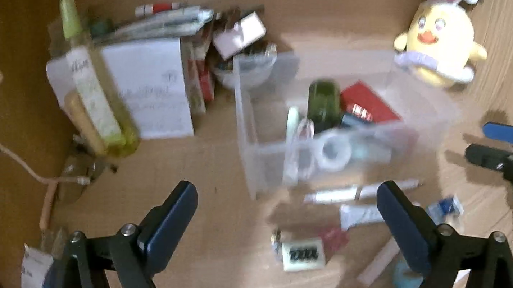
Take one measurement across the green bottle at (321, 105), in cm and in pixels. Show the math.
Real size ≈ 4.1 cm
Opposite edges: (307, 107), (340, 104)
Size in pixels = √((340 − 307)² + (107 − 104)²) = 33 px
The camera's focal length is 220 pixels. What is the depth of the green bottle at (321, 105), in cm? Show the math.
Depth = focal length × real size ÷ size in pixels = 220 × 4.1 ÷ 33 = 27.3 cm
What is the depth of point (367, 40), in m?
0.427
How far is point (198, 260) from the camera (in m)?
0.159
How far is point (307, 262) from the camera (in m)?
0.151
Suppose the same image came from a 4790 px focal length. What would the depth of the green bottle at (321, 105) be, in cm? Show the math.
Depth = focal length × real size ÷ size in pixels = 4790 × 4.1 ÷ 33 = 595.1 cm
